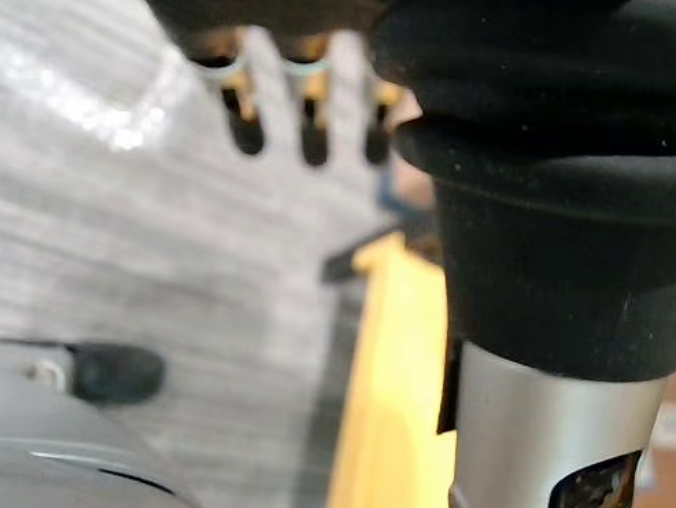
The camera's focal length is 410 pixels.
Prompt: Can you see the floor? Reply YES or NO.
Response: YES

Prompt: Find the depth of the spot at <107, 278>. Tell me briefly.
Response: Somewhere near 49.9 centimeters.

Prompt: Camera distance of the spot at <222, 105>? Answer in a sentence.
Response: The camera is 14.2 centimeters from the spot at <222, 105>.

